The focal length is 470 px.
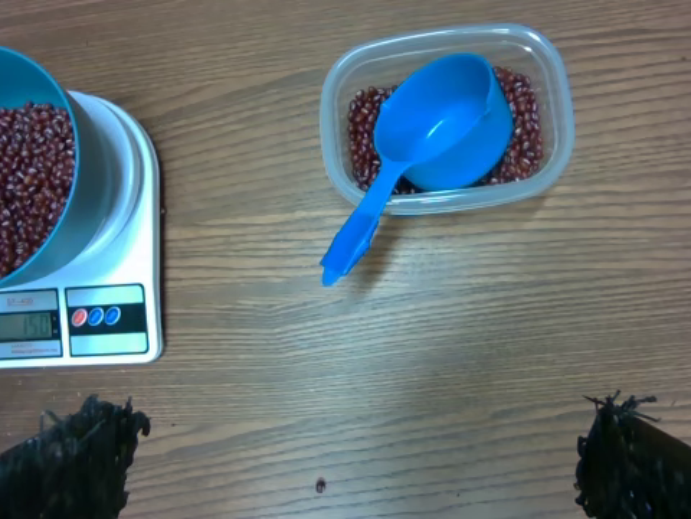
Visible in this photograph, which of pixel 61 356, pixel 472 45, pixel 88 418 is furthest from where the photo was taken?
pixel 61 356

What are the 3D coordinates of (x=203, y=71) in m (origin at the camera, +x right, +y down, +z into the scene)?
(-0.122, -0.162, 0.406)

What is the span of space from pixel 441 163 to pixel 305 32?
20.0 centimetres

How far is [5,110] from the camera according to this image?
36.7cm

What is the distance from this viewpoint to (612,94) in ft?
1.153

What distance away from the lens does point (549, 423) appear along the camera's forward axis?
0.334 metres

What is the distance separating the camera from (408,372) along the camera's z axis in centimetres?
35.3

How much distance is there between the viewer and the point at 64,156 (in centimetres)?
35.6

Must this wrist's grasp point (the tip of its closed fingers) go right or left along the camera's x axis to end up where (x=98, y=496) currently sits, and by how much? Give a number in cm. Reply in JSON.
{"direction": "left", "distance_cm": 4.8}

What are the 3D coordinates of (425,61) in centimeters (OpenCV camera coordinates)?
(5.6, -13.7, 32.0)

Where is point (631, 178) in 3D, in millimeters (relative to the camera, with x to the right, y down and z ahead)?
(217, -62, 342)

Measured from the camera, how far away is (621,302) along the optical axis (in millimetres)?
334

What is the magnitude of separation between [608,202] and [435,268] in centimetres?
13.9

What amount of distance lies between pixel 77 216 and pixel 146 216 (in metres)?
0.072

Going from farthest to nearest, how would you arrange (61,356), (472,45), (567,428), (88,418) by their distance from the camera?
1. (61,356)
2. (567,428)
3. (472,45)
4. (88,418)

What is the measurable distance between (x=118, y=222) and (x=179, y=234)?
47mm

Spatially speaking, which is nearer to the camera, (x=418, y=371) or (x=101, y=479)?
(x=101, y=479)

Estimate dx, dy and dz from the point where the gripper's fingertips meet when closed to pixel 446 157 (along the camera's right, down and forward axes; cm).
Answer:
(5.7, -9.5, 18.2)

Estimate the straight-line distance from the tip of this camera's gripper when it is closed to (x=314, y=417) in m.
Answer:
0.281

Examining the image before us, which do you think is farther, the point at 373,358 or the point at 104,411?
the point at 373,358

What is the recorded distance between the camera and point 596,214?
343 millimetres

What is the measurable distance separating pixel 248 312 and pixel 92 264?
0.129 metres

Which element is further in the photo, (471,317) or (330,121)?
(471,317)

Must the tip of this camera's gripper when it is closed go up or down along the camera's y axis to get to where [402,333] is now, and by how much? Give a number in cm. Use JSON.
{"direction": "down", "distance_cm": 2.2}

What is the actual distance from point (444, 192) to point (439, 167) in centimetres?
1.9

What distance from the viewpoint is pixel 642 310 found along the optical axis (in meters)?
0.331

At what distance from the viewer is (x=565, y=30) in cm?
36.2
